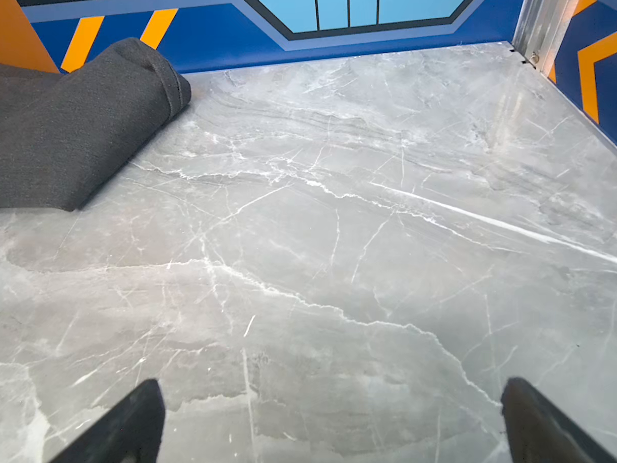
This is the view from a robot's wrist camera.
Relative to the camera, point [298, 9] sits at a depth of 38.2 centimeters.
Of the two, point [499, 159] and point [370, 375], the farther is point [499, 159].
The depth of point [373, 229] is 22.7 centimeters.
Along the camera's viewing axis, point [556, 330] is 17.5 centimeters out.
Between point [10, 428] and point [127, 126], the one closer to the camera is point [10, 428].
